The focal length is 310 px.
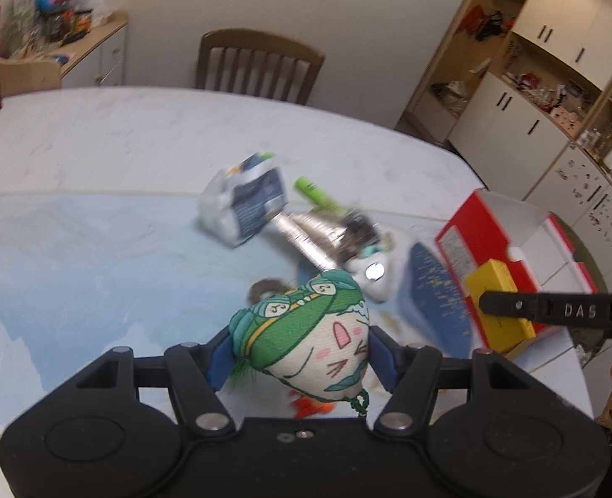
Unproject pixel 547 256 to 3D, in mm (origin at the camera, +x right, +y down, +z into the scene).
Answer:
(481, 11, 488)

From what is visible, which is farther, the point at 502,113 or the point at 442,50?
the point at 442,50

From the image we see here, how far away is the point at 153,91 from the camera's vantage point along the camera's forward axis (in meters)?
0.49

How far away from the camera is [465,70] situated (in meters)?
2.34

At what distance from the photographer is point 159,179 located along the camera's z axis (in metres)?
0.36

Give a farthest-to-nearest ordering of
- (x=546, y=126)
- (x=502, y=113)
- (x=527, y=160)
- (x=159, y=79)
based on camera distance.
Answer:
(x=502, y=113) → (x=527, y=160) → (x=546, y=126) → (x=159, y=79)

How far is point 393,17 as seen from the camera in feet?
3.29

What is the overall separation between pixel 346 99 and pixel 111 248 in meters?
1.29

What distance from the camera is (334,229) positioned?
1.067 feet

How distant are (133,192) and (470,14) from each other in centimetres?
334.3

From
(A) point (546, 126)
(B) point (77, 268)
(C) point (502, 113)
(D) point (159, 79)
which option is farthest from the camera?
(C) point (502, 113)

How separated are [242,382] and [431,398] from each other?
20.5 cm

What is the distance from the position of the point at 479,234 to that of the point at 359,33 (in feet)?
3.61

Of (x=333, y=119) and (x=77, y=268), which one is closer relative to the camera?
(x=77, y=268)

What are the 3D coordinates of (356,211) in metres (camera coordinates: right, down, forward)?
(0.072, -0.054, 0.440)

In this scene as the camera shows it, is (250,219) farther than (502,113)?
No

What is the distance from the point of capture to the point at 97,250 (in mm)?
269

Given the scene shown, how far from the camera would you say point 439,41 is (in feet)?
3.63

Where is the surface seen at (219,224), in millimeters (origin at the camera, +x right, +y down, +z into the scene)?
(-88, -25, 309)

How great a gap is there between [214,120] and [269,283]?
0.33m

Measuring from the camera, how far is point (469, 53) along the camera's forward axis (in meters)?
2.39

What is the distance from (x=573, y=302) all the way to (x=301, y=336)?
150 millimetres

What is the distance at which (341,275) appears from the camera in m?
0.16
